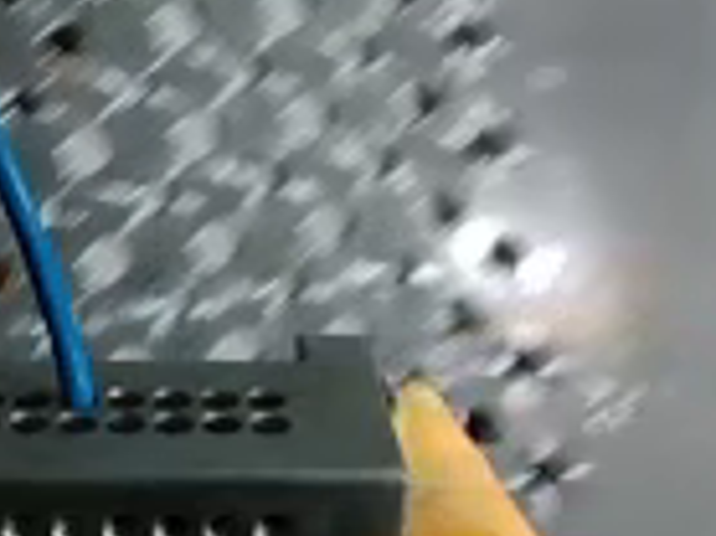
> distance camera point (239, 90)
27.2 cm
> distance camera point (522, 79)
28.2 cm
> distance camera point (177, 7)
26.9 cm
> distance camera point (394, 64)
27.7 cm
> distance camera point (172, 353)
27.5 cm
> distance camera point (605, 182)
28.6 cm
